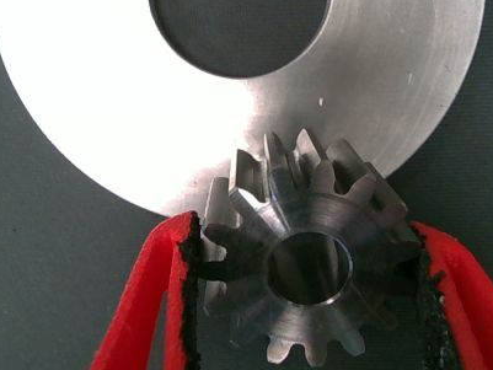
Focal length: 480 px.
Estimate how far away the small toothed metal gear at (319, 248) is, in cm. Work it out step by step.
Real size ~ 3.8 cm
Opposite edges: (210, 241), (417, 255)
Size in pixels = sqrt((417 - 210)**2 + (255 - 241)**2) = 207 px
Distance from the camera = focal length * real size / size in pixels = 480 * 3.8 / 207 = 8.8 cm
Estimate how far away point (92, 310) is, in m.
0.146
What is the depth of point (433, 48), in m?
0.128
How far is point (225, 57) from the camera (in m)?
0.132
